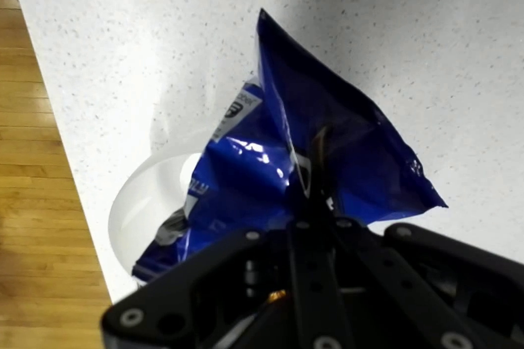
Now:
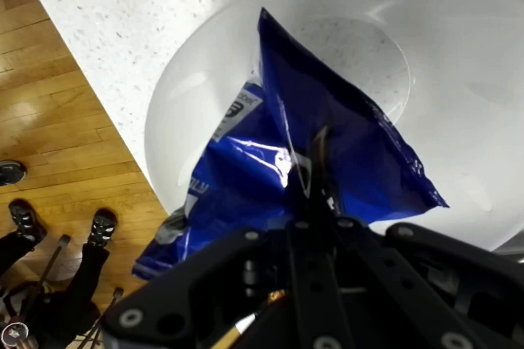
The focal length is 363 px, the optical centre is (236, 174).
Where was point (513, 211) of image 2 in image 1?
hidden
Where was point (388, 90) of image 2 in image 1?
hidden
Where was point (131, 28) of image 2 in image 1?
[107, 116]
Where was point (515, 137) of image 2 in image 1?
hidden
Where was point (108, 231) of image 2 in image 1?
out of view
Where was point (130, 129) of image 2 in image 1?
[83, 175]
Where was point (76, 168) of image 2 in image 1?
out of view
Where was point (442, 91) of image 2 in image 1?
hidden
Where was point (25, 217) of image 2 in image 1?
out of view
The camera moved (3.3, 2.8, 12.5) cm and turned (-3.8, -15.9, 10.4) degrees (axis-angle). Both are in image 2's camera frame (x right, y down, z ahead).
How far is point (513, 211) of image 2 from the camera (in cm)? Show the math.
Match in image 1: hidden, so can't triangulate
Depth ≈ 21.9 cm
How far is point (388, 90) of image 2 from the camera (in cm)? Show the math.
Match in image 1: hidden, so can't triangulate
Depth ≈ 23.4 cm
